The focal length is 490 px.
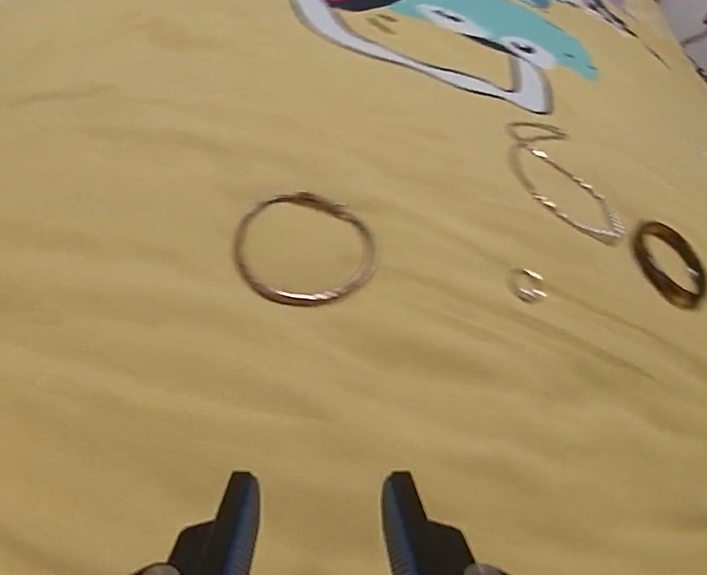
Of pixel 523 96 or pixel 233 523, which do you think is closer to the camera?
pixel 233 523

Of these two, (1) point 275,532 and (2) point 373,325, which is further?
(2) point 373,325

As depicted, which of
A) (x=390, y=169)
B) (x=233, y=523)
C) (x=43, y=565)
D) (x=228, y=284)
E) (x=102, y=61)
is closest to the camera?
(x=233, y=523)

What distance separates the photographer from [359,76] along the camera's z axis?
362 millimetres

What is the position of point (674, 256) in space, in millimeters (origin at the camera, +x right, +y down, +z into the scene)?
(257, -34, 329)

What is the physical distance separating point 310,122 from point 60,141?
16.7 centimetres

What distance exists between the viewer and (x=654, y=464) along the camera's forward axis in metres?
0.217

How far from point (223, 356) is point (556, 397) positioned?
0.164 m

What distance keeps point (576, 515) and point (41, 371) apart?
0.254 meters

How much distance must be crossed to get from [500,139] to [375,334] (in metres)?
0.209

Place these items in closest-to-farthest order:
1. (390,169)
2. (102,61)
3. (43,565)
1. (43,565)
2. (390,169)
3. (102,61)

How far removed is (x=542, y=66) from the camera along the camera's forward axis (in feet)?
1.556

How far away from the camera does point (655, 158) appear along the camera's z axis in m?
0.426

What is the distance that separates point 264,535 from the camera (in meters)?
0.163

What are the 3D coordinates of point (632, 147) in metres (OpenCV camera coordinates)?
(0.280, -0.150, 0.420)

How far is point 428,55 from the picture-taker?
41.4 centimetres

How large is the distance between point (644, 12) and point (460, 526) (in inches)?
59.17

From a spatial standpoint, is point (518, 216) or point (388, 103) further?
point (388, 103)

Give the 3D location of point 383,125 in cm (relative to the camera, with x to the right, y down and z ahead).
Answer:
(2.2, -11.2, 32.4)

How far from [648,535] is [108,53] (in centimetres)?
50.5

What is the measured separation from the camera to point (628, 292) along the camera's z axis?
0.287 meters

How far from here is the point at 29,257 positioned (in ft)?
0.696

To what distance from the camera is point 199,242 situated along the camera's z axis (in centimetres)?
23.7
